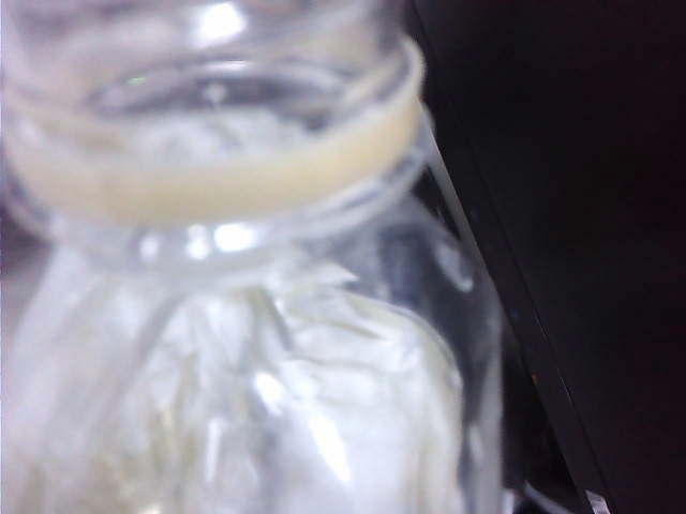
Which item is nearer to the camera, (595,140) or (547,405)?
(595,140)

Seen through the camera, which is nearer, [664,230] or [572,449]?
[664,230]

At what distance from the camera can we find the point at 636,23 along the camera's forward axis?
0.182 metres

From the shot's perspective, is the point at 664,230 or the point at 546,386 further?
the point at 546,386

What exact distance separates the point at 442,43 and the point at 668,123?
10.4 cm

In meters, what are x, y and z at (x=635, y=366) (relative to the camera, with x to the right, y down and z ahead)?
(0.126, 0.049, 0.216)

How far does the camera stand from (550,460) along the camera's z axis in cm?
31.5

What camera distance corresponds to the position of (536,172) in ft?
0.724

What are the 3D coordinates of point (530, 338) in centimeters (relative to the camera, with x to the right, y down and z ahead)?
(9.0, 4.2, 24.4)

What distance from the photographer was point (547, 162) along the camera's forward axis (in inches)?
8.54

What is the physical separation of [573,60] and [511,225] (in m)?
0.075

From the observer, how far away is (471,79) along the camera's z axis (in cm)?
22.8

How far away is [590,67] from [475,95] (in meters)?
0.050

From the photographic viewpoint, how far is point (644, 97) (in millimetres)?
187

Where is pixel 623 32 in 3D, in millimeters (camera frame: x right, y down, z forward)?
(104, -85, 186)

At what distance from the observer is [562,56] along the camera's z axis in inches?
7.95

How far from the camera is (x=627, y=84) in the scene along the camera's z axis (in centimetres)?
19.0

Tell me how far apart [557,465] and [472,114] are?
23.0 cm

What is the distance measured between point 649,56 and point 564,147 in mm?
44

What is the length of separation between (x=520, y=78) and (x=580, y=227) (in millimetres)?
70

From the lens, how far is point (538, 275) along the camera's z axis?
0.233 metres
